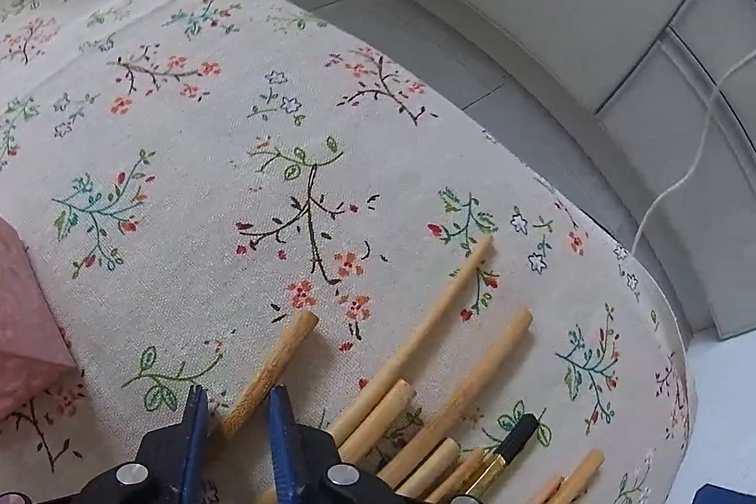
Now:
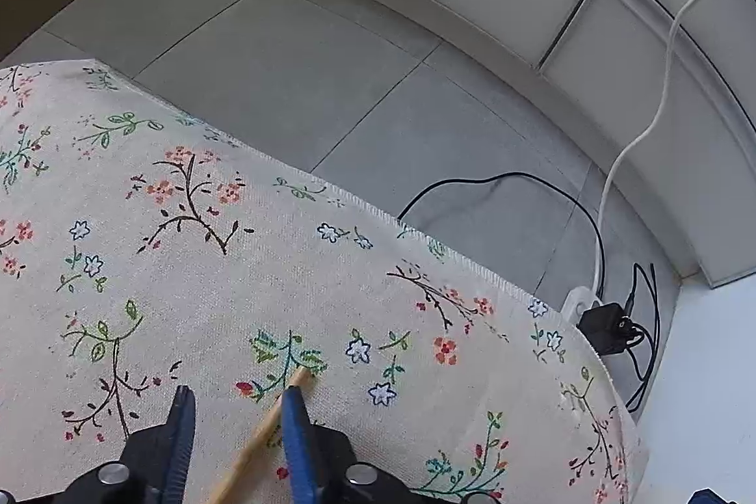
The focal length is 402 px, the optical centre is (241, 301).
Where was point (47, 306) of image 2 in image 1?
[234, 127]
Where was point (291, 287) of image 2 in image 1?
[468, 162]
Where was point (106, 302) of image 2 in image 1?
[303, 134]
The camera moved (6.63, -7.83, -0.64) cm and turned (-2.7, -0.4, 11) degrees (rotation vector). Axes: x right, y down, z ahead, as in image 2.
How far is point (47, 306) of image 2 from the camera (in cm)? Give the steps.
In image 1: (234, 127)
Lens distortion: too large to triangulate
Estimated depth: about 15.6 cm
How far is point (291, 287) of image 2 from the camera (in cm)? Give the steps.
In image 1: (468, 162)
Lens distortion: too large to triangulate
Estimated depth: about 14.7 cm
